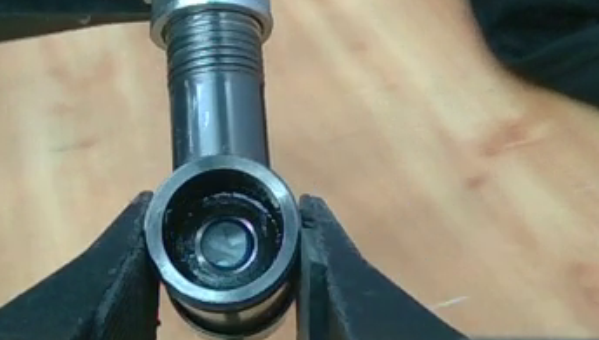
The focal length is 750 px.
Q1. Between the spot at (2, 213) and the spot at (93, 2), what's closest to the camera? Reply in plain English.
A1. Of the spot at (93, 2) and the spot at (2, 213), the one nearer the lens is the spot at (93, 2).

Q2. Would you say the spot at (222, 58) or the spot at (495, 316) is farther from the camera? Reply in plain English.
A2. Between the spot at (222, 58) and the spot at (495, 316), the more distant from the lens is the spot at (495, 316).

Q3. Tell me how far into the scene the spot at (418, 215) sits, measured from the camera. Reply in plain English.
A3. The spot at (418, 215) has a depth from the camera of 35 cm.

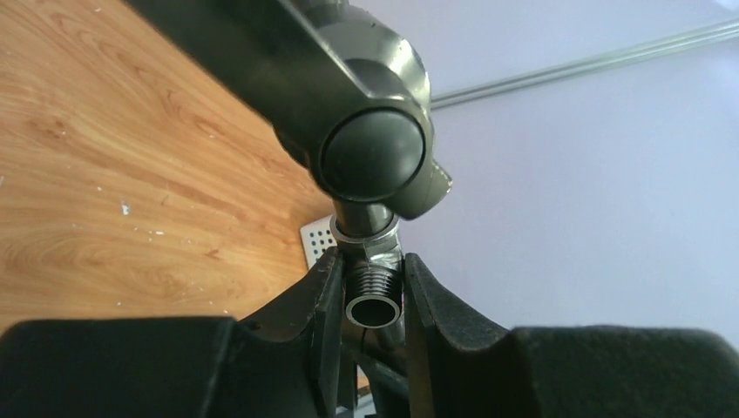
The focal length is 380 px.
Q4. Between the spot at (676, 108) and the spot at (162, 159), what's closest to the camera? Reply in plain English.
A4. Of the spot at (162, 159) and the spot at (676, 108), the one nearer the lens is the spot at (162, 159).

Q5. Would you say the spot at (118, 16) or the spot at (242, 138) is farther from the camera? Reply in plain English.
A5. Between the spot at (118, 16) and the spot at (242, 138), the more distant from the lens is the spot at (242, 138).

Q6. Tell me how far into the scene the spot at (190, 333) sits, measured from the camera. Reply in plain English.
A6. The spot at (190, 333) has a depth from the camera of 3 cm.

